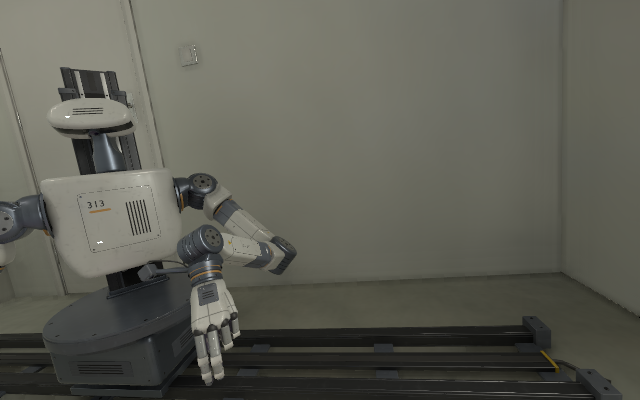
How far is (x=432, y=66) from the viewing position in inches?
43.80

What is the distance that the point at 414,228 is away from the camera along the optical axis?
1231 mm

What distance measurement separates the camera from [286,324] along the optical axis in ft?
3.38

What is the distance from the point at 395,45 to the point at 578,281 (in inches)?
48.62

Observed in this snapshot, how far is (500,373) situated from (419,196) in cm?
69.8

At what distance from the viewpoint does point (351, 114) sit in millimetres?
1193

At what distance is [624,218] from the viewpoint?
853 millimetres

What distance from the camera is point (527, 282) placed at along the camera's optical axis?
43.87 inches

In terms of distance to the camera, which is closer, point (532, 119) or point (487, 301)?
point (487, 301)

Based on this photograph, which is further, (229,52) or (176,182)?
(229,52)

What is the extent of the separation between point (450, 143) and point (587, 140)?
452 millimetres

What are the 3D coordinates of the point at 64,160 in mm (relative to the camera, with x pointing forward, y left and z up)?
(1469, 1434, 222)

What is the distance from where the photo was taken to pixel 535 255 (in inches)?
46.02

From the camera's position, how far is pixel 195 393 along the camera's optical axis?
28.61 inches

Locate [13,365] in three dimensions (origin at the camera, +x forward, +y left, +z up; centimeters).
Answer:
(96.0, 112.4, -60.7)

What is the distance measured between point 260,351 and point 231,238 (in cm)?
49.1

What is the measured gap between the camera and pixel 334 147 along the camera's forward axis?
122.8 centimetres

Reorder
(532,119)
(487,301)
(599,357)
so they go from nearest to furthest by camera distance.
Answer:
1. (599,357)
2. (487,301)
3. (532,119)

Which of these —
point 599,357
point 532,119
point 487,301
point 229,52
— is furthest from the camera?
point 229,52

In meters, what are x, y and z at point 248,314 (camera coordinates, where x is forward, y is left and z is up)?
(1.138, 0.311, -0.498)

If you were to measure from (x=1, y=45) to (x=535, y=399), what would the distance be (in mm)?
2678

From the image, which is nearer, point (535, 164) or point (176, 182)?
point (176, 182)

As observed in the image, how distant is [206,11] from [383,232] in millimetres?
1329
